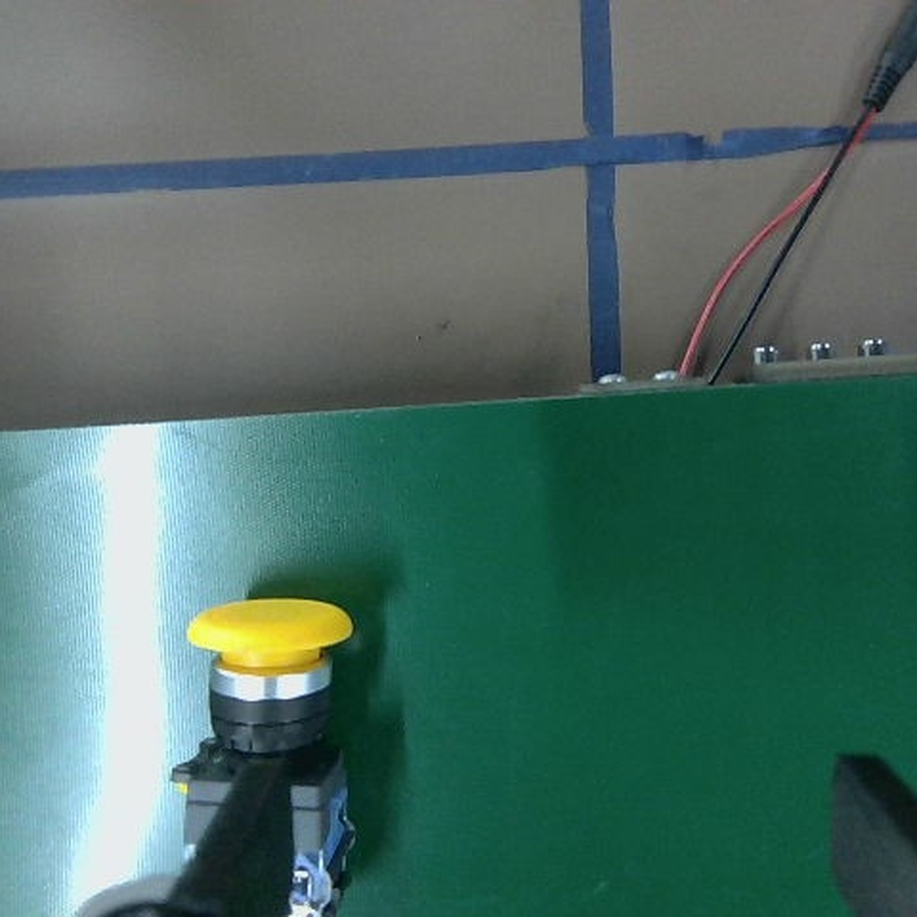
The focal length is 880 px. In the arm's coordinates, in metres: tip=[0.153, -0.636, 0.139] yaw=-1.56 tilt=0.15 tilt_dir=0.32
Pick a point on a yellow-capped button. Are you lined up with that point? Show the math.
Yellow-capped button: pixel (260, 635)
Going straight down, the gripper lands at: (551, 694)
Offset right in the picture: about -0.074 m
Offset up in the picture: about 0.019 m
Picture right, in the arm's axes = (cos(yaw), sin(yaw)) = (cos(-1.56), sin(-1.56)) = (0.011, -1.000)
Picture up, in the arm's axes = (-sin(yaw), cos(yaw)) = (1.000, 0.011)
Move = offset right * picture right + offset up * picture up = -0.074 * (0.011, -1.000) + 0.019 * (1.000, 0.011) = (0.018, 0.074) m
New position = tip + move = (0.153, -0.636) + (0.018, 0.074) = (0.171, -0.562) m
Length of the move = sqrt(0.018^2 + 0.074^2) = 0.076 m
Lined up (within 0.02 m)? 0.076 >= 0.02, so no
